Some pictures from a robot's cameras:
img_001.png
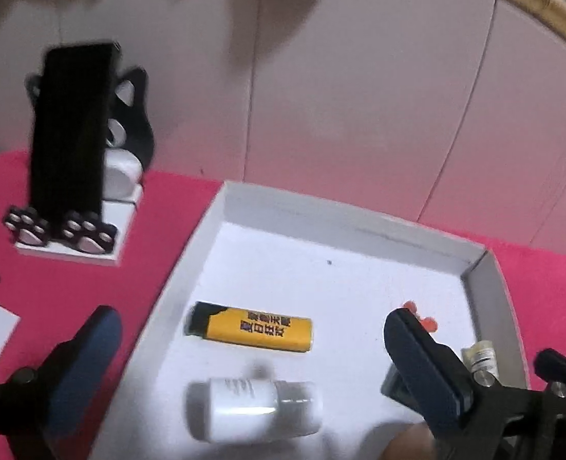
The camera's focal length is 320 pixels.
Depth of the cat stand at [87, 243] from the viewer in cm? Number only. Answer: 19.7
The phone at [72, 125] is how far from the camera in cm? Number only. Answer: 19.0
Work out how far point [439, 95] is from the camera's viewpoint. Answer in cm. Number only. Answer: 23.5
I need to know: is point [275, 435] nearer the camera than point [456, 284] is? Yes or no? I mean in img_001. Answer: yes
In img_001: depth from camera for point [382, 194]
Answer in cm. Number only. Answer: 30.7
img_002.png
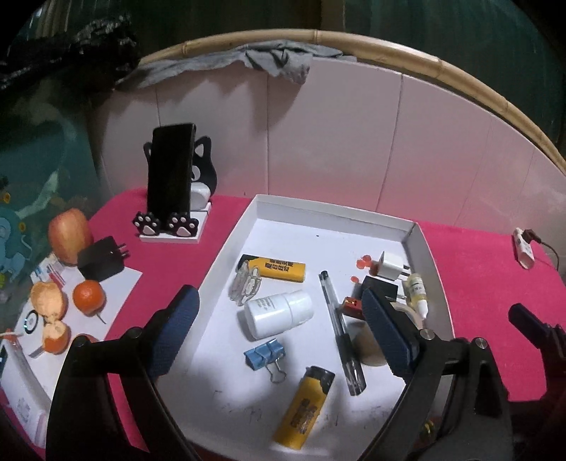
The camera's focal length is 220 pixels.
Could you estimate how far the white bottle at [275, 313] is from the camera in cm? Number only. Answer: 18.2
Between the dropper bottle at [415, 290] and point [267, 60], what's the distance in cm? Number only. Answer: 35.1
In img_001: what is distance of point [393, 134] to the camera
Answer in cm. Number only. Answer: 26.4
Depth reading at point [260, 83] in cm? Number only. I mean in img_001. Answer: 24.2
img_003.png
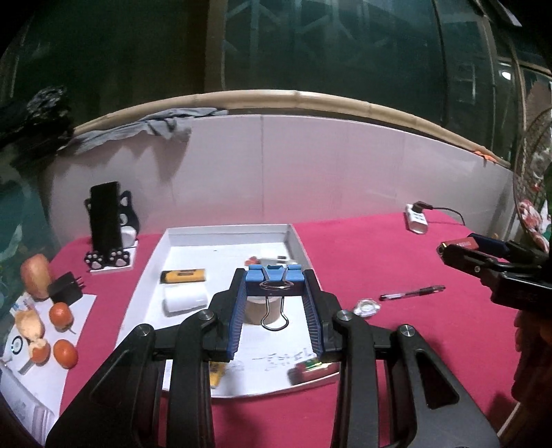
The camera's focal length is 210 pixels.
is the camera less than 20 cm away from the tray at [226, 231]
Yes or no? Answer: no
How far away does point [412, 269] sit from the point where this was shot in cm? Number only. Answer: 34.2
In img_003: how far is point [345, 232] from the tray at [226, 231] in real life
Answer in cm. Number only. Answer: 26.3
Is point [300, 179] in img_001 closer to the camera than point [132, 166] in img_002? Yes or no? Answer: yes
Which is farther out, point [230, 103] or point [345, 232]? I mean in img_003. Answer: point [345, 232]
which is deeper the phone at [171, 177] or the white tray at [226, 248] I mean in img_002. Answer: phone
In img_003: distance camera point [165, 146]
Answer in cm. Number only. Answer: 35.8
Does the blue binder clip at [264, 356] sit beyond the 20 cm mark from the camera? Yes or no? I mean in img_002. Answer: no
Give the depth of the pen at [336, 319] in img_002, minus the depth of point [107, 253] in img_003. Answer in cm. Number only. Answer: -9.0
